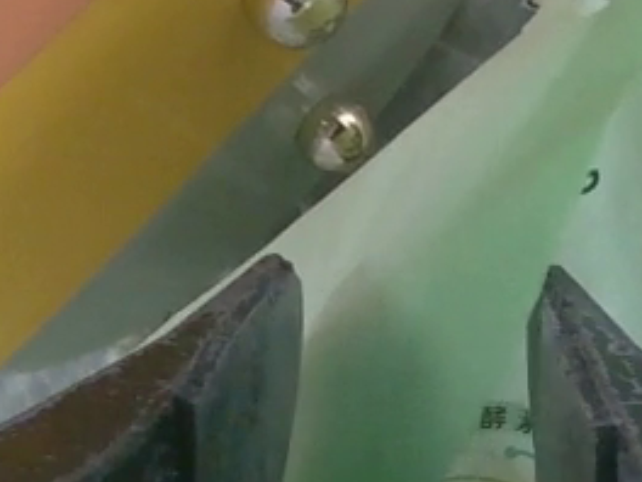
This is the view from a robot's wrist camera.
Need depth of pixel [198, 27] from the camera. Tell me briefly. The distance between the lens and pixel [198, 27] is 22.6 centimetres.
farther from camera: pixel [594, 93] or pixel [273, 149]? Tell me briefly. When pixel [594, 93] and pixel [273, 149] are compared by camera distance, the farther is pixel [273, 149].
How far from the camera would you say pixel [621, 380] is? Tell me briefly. Pixel [621, 380] is at a depth of 9.8 centimetres.
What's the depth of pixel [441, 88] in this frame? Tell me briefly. The camera is separated from pixel [441, 88] by 36.8 centimetres.
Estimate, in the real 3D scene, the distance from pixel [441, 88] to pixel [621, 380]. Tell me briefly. Between pixel [441, 88] and pixel [621, 380], the distance is 27.8 centimetres.
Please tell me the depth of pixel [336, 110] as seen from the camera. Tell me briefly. The z-distance from the camera to pixel [336, 110] is 30.2 centimetres.
